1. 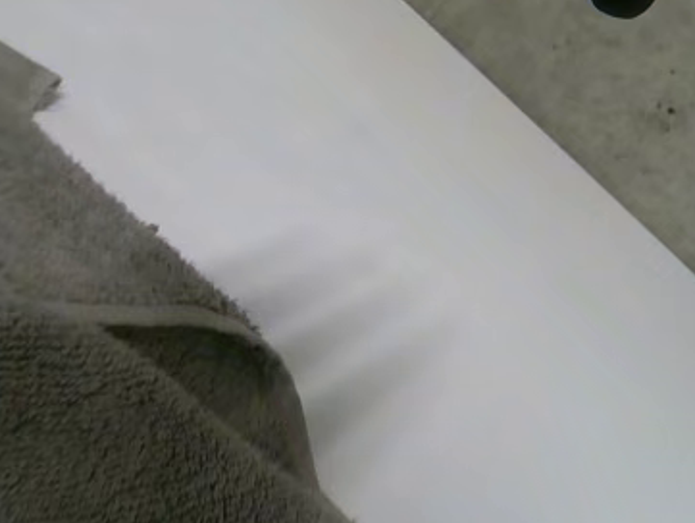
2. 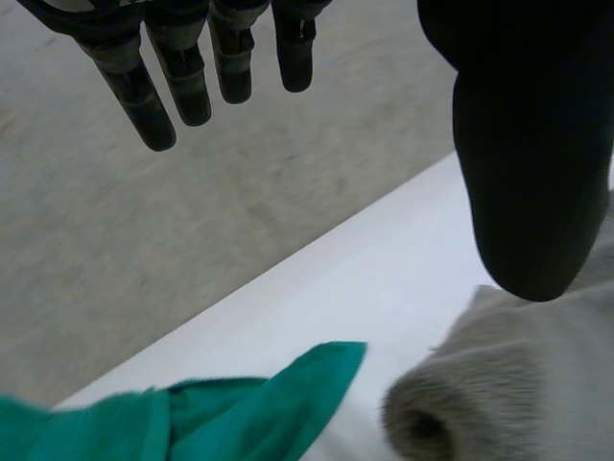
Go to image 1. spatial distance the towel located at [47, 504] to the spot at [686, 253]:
56.9 centimetres.
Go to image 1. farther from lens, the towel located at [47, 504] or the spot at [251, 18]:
The spot at [251, 18].
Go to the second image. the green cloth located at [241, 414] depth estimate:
31.3 centimetres.
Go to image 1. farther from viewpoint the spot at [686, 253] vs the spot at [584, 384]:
The spot at [686, 253].
